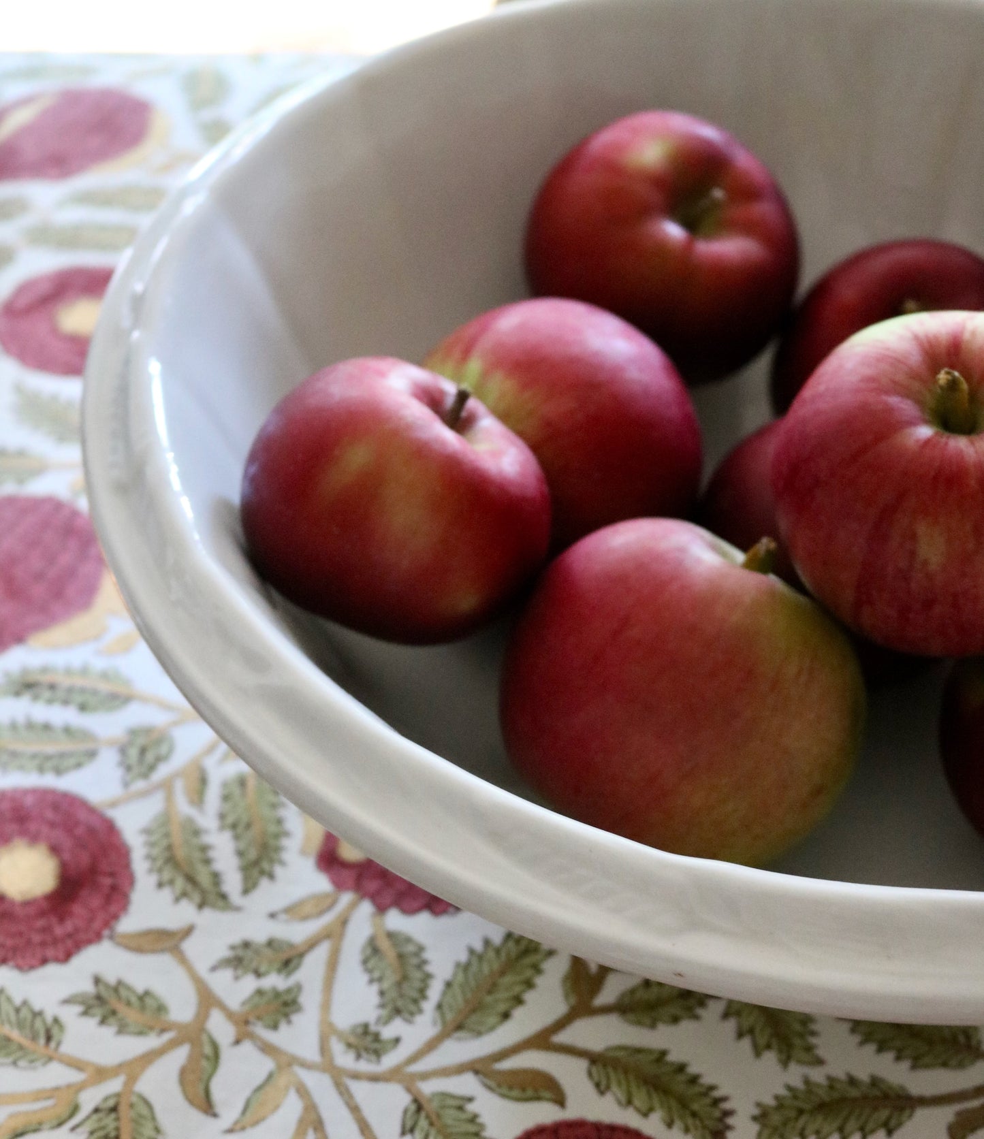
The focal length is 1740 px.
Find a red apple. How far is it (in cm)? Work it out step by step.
Pixel: (679, 693)
Endpoints: (528, 607), (839, 785)
Size in the image = √((839 − 528)² + (785 − 607)²) = 358 px
Real size ≈ 7.4 cm
Depth = focal length × real size / size in the image = 1740 × 7.4 / 358 = 36.0 cm
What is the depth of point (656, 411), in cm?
40.6
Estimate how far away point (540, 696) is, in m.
0.369
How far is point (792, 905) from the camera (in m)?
0.288
